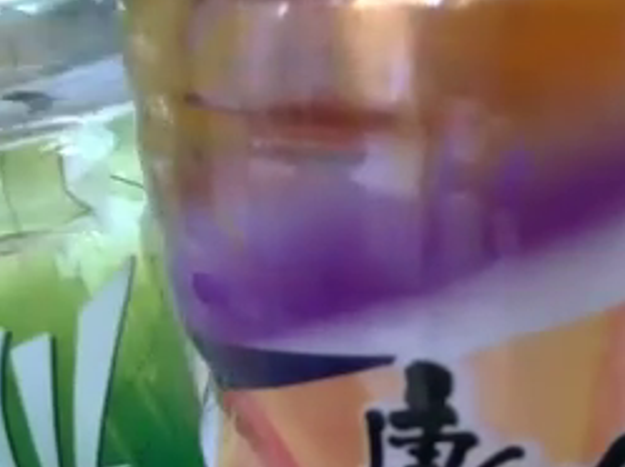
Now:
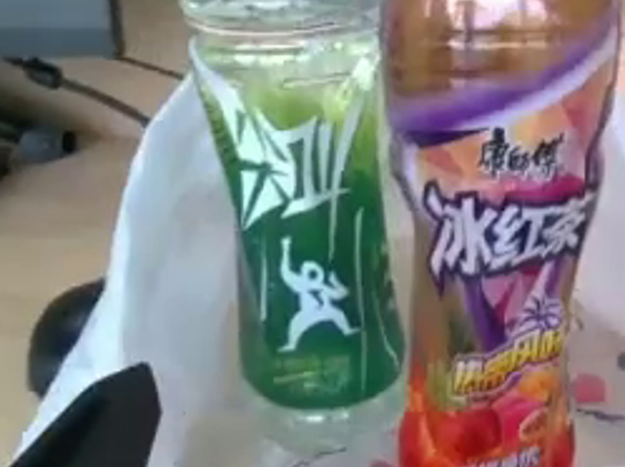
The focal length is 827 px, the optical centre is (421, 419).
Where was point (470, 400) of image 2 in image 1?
out of view
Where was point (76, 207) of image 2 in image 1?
out of view
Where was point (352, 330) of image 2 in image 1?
out of view
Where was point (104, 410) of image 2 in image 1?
on the gripper
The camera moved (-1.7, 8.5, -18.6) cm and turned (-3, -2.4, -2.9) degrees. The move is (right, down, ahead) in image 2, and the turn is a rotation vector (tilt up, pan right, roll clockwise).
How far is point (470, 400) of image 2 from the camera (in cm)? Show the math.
Match in image 1: out of view, so can't triangulate
Depth by eye ≈ 27.6 cm
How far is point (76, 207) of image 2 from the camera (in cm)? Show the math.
Match in image 1: out of view, so can't triangulate
Depth by eye ≈ 57.6 cm
